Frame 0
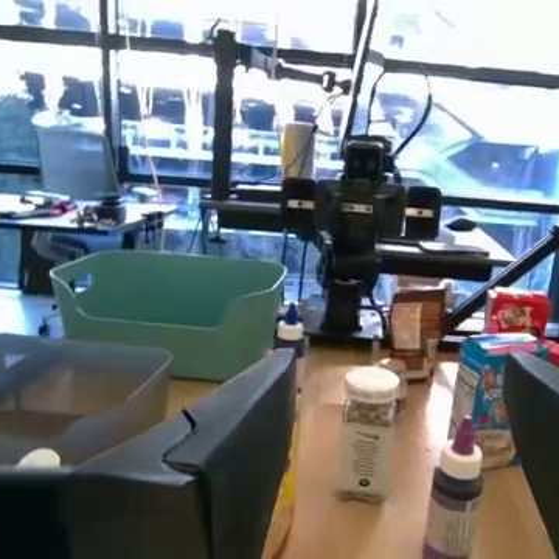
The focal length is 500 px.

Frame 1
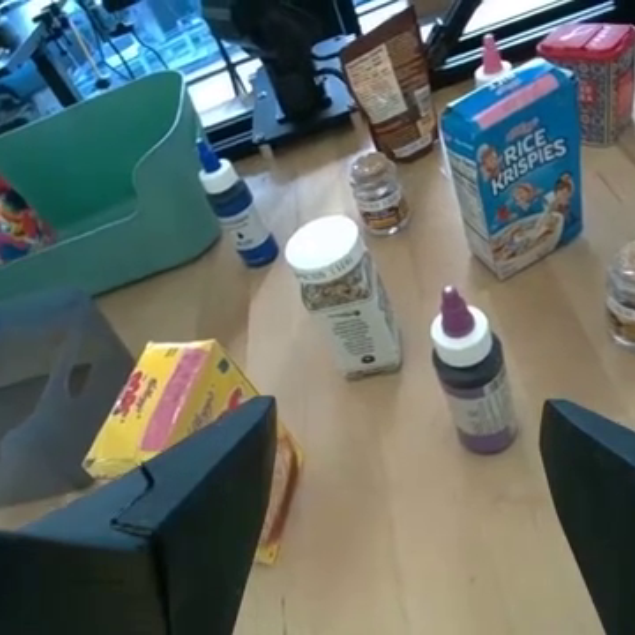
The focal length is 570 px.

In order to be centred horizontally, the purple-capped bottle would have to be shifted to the left.
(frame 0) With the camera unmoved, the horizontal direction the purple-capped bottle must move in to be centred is left.
